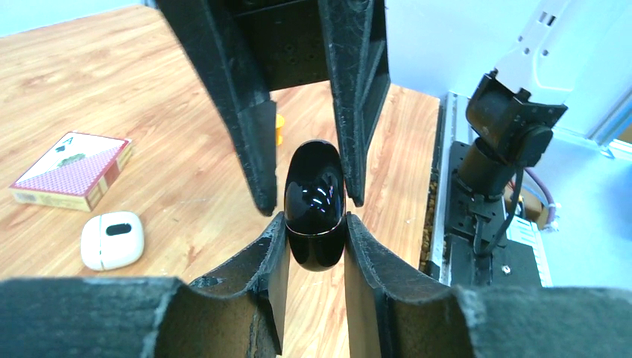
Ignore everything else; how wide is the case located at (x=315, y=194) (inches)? The true width of the case located at (x=315, y=194) is 0.9 inches.
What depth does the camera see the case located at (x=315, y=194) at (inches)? Relative to the camera, the case located at (x=315, y=194) sits at a depth of 4.6 inches.
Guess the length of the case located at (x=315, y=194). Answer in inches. The longest measurement of the case located at (x=315, y=194) is around 2.1 inches.
